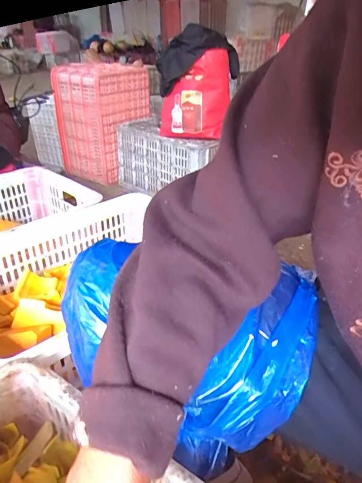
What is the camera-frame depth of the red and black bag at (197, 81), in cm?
136.5
